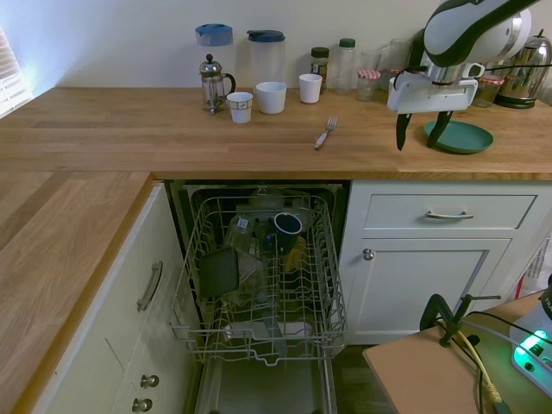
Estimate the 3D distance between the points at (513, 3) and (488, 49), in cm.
10.4
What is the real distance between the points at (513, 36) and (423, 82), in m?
0.170
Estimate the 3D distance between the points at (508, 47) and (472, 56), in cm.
7.0
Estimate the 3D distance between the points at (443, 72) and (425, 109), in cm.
8.6
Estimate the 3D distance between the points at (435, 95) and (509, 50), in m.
0.165
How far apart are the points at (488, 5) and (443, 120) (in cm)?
32.3
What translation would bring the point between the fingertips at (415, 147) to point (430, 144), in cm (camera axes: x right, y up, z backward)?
4.0, 0.7, -0.4
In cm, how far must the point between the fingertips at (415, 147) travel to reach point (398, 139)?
5.7
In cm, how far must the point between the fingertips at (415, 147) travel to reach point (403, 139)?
5.8
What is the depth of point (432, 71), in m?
0.690
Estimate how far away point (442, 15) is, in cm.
54.8
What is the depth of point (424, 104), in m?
0.741
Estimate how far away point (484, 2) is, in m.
0.492
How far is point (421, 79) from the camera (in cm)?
70.3
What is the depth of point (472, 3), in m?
0.508
